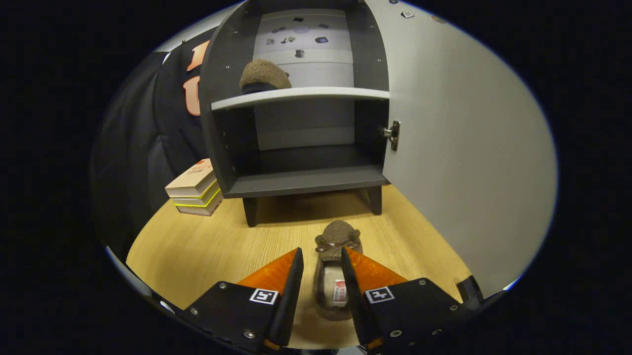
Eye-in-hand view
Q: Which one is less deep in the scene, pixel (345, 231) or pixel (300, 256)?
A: pixel (300, 256)
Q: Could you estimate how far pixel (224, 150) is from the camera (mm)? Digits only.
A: 268
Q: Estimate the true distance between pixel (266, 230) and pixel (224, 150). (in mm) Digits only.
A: 224
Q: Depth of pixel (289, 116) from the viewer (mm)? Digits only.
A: 469
